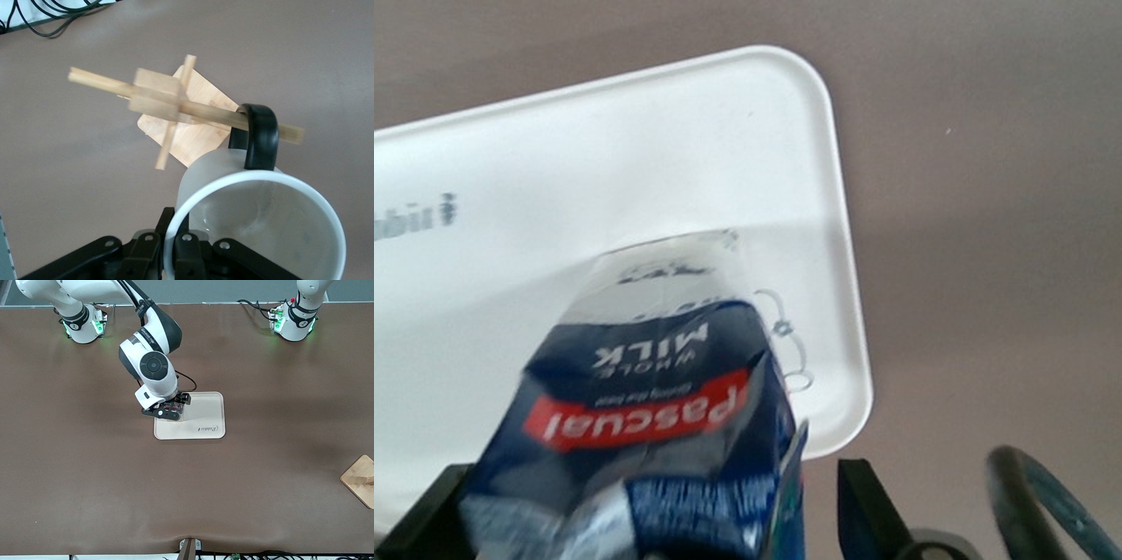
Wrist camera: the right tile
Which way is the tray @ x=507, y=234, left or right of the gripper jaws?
left
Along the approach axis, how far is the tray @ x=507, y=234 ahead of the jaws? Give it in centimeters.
14.9
